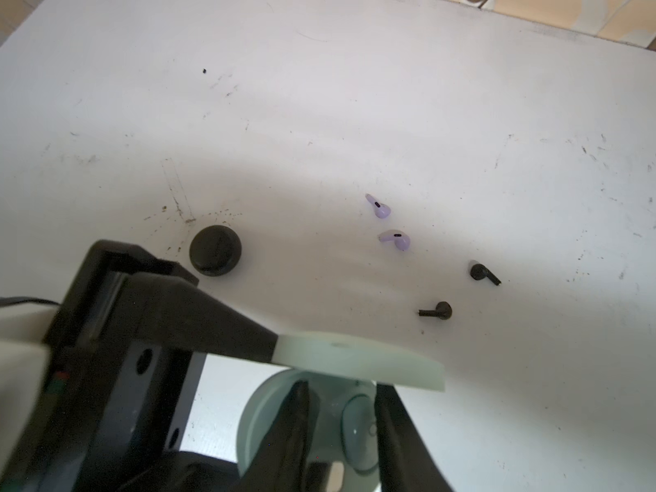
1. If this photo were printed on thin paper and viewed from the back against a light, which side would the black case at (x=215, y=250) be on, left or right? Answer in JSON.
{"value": "right"}
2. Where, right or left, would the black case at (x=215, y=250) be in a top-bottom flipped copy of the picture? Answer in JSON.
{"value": "left"}
